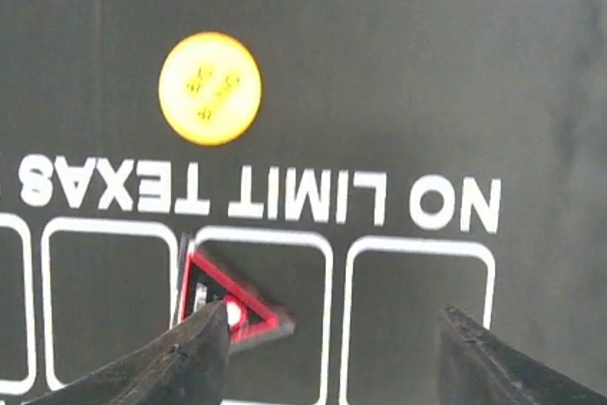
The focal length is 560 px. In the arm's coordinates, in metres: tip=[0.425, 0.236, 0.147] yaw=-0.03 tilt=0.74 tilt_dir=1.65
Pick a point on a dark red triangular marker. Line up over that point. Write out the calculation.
Dark red triangular marker: at (259, 322)
Spot straight below the gripper: (357, 250)
Offset right in the picture ≈ -0.049 m
Offset up in the picture ≈ -0.036 m
Picture right, in the arm's axes = (cos(yaw), sin(yaw)) = (cos(-0.03), sin(-0.03)) = (1.000, -0.030)
Picture up, in the arm's axes = (-sin(yaw), cos(yaw)) = (0.030, 1.000)
Move = offset right * picture right + offset up * picture up = -0.049 * (1.000, -0.030) + (-0.036) * (0.030, 1.000) = (-0.050, -0.035) m
Goal = tip + move = (0.425, 0.236) + (-0.050, -0.035) = (0.375, 0.201) m
Distance to move = sqrt((-0.050)^2 + (-0.035)^2) = 0.061 m
Lined up before moving (within 0.02 m)? 0.061 >= 0.02, so no
